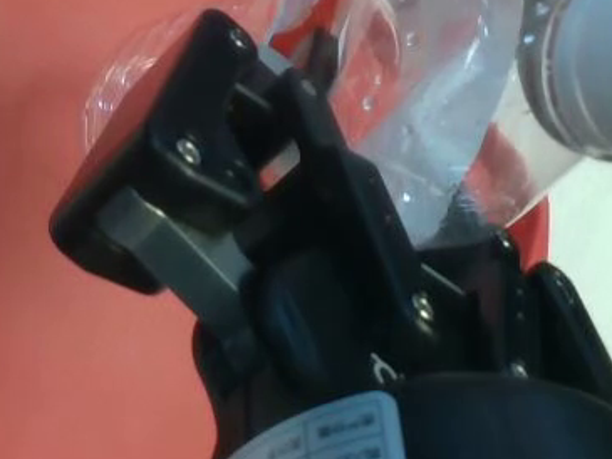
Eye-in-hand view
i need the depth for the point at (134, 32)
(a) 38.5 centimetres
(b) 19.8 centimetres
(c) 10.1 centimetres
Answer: (a) 38.5 centimetres
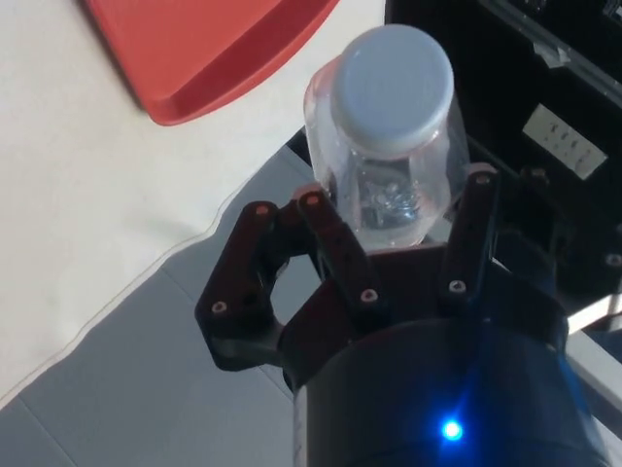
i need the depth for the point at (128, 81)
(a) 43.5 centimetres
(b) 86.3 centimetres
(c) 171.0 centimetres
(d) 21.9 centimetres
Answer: (a) 43.5 centimetres
